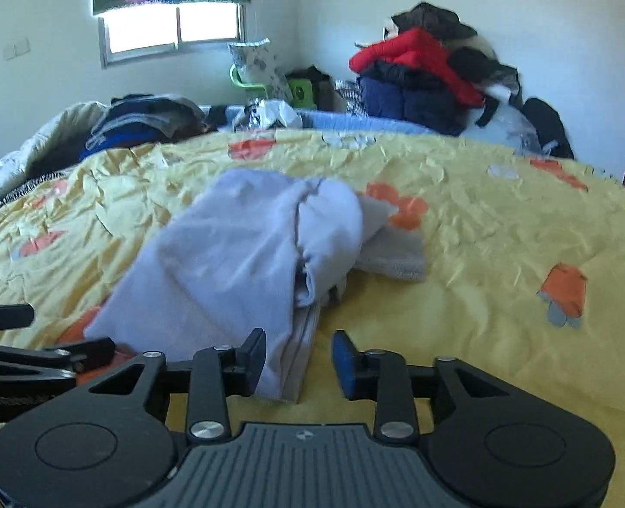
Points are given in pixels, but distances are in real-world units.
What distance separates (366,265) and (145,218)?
255 mm

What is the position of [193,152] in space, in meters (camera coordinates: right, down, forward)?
(-0.229, -0.198, 0.574)

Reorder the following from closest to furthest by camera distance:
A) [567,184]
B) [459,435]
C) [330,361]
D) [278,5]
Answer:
[459,435] < [330,361] < [567,184] < [278,5]

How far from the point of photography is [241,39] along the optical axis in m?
2.022

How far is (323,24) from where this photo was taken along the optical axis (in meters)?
2.135

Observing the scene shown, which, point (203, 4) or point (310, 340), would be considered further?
point (203, 4)

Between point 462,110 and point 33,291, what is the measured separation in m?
1.659

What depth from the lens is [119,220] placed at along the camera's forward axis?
0.331 metres

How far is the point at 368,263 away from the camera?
0.735 feet

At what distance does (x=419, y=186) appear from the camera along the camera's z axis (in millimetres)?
382

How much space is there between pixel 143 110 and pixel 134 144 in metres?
0.083

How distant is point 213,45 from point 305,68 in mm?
848

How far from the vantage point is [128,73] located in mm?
1560

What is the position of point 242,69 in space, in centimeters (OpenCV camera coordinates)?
(-44.3, -120.4, 181.5)

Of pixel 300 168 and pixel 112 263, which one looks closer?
pixel 112 263

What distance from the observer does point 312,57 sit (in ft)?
7.745

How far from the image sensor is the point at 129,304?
18.3 centimetres

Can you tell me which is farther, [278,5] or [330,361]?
[278,5]

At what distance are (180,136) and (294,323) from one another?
2.135 feet

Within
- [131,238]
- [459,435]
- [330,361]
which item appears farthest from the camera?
[131,238]

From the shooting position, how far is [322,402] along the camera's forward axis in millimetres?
153

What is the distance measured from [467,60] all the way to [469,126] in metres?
0.342

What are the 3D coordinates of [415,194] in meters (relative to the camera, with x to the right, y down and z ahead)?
(0.119, -0.068, 0.355)
